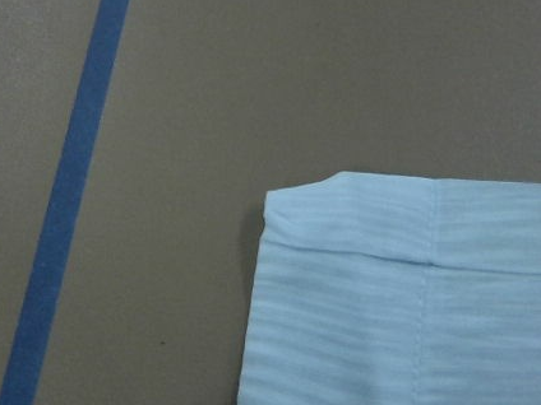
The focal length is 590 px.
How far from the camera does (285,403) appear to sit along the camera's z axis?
0.162 m

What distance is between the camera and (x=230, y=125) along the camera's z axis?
0.613 ft

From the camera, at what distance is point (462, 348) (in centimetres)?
16.7

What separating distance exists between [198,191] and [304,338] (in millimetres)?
53

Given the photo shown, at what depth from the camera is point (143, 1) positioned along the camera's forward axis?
0.655 feet

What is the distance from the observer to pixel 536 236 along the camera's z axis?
17.6cm

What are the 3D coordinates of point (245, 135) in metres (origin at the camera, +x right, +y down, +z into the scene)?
(-0.008, -0.021, 0.186)

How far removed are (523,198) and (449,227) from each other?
0.024m

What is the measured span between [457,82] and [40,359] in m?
0.152

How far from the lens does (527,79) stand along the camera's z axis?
0.192 metres

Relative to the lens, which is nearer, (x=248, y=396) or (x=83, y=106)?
(x=248, y=396)

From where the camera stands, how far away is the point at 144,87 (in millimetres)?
191

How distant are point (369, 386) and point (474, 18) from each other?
0.402 ft

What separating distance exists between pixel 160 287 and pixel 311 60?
0.087 m

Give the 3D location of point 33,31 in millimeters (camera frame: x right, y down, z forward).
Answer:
(-81, -59, 196)

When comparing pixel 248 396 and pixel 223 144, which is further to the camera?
pixel 223 144

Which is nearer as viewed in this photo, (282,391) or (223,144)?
(282,391)

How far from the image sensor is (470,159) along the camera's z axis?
184 mm

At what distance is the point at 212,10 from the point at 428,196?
9.4 cm

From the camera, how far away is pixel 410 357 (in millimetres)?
166

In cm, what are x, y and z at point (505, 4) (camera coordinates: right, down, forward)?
(7.8, -6.6, 20.0)
